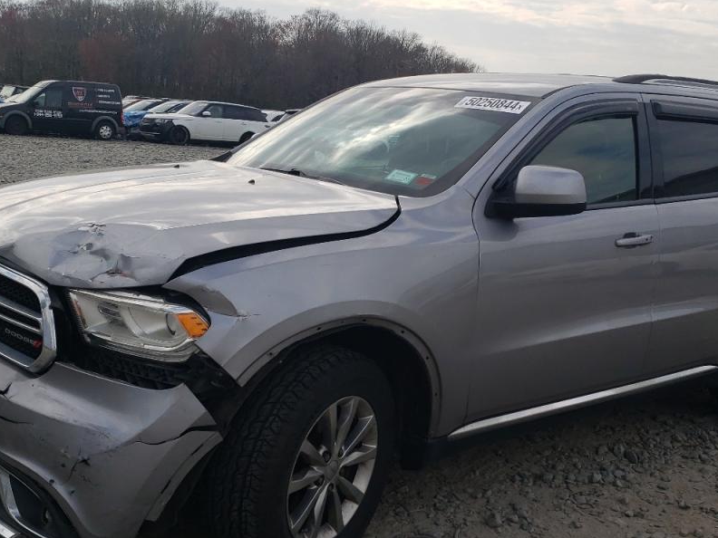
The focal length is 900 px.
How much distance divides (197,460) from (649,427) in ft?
10.6

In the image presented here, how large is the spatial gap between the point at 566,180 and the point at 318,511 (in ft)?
5.01

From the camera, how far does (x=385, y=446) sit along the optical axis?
3.29 meters

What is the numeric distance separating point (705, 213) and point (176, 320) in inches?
114

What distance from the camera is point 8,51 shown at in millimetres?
68015

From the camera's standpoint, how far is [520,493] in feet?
13.4

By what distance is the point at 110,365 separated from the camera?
2.72m

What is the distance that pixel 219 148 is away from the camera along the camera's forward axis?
29655 millimetres

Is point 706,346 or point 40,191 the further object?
point 706,346

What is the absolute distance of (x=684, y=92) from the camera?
15.1 feet

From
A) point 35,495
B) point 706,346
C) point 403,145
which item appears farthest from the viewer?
point 706,346

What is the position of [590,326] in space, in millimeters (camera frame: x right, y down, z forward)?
(1016, 252, 3879)

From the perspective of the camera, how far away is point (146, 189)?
11.2 ft

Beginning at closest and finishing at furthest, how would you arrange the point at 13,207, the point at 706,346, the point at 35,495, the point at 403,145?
the point at 35,495 < the point at 13,207 < the point at 403,145 < the point at 706,346

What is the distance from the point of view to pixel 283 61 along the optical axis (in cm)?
7444

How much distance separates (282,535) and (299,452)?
28cm

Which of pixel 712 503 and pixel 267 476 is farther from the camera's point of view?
pixel 712 503

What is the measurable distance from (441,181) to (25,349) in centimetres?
164

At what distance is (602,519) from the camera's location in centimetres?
391

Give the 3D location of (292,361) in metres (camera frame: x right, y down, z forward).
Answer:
(-0.22, 0.31, 2.96)

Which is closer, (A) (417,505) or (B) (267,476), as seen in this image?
(B) (267,476)

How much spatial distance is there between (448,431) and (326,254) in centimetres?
96

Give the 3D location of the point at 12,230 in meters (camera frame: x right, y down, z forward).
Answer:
(-1.13, -0.12, 3.01)
